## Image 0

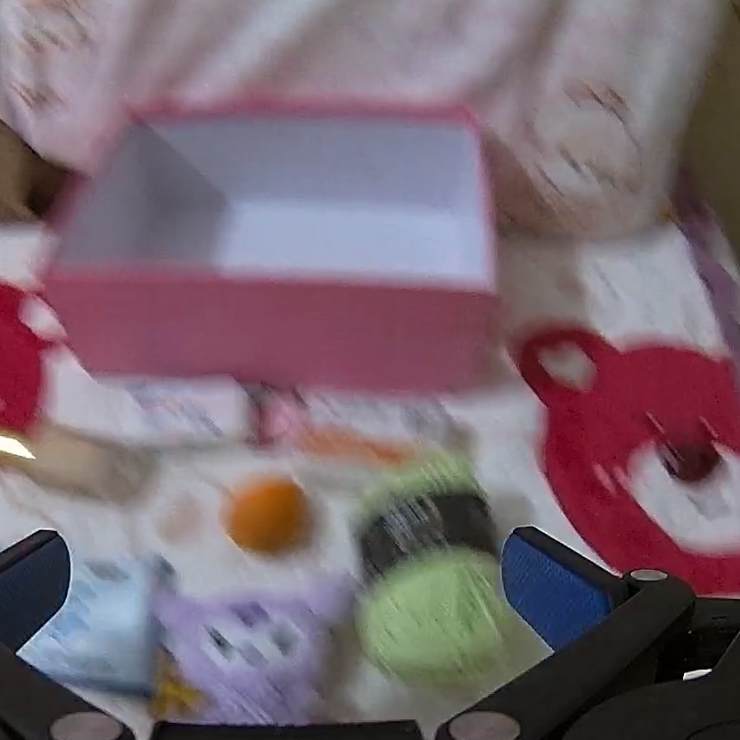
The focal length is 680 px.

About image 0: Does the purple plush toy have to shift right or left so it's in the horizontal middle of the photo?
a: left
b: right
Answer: b
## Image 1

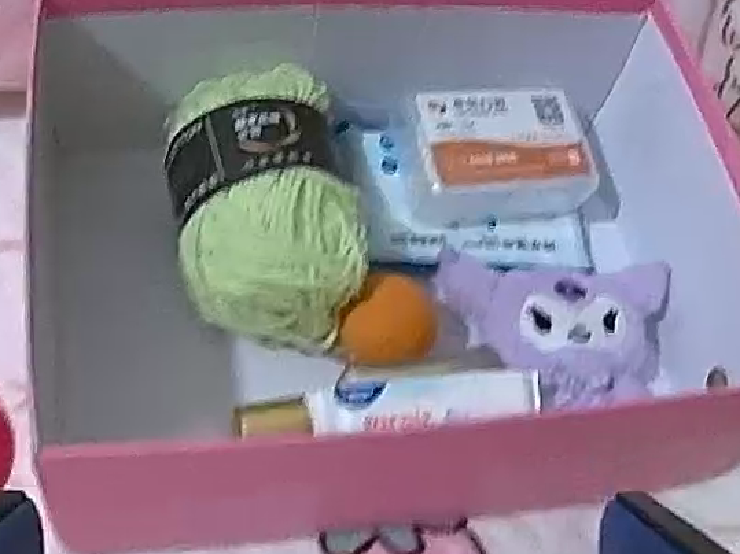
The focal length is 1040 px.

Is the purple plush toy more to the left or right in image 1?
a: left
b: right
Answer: b
